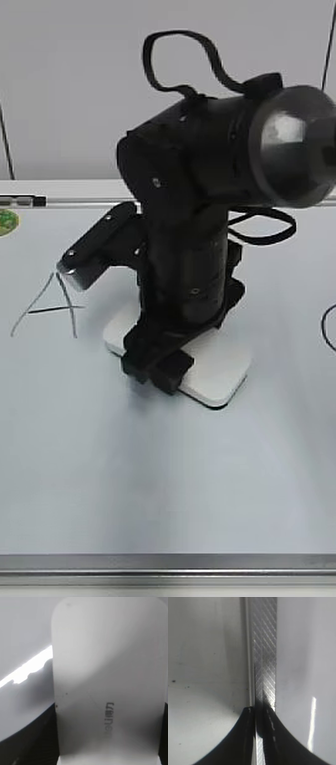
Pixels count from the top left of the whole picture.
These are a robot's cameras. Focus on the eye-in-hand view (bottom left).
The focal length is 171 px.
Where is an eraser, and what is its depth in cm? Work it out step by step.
Pixel: (109, 667)
Edges: (53, 681), (166, 681)
Apparent size = 166 - 53 = 113 px
Physical size: about 6.1 cm
Depth = focal length * physical size / apparent size = 171 * 6.1 / 113 = 9.2 cm
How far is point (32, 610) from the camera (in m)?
0.119
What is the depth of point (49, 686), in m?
0.136
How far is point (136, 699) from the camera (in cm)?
9.3
